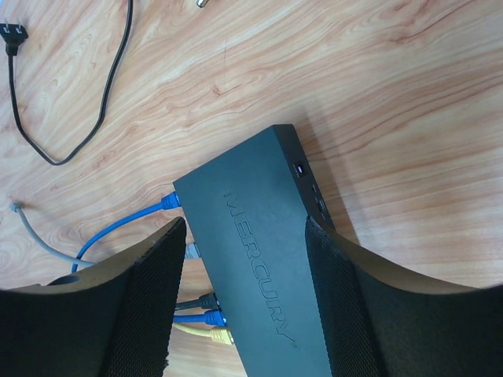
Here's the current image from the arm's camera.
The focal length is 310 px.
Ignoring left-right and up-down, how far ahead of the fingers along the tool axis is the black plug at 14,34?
30.6 centimetres
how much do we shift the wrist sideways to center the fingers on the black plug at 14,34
29.0 centimetres left
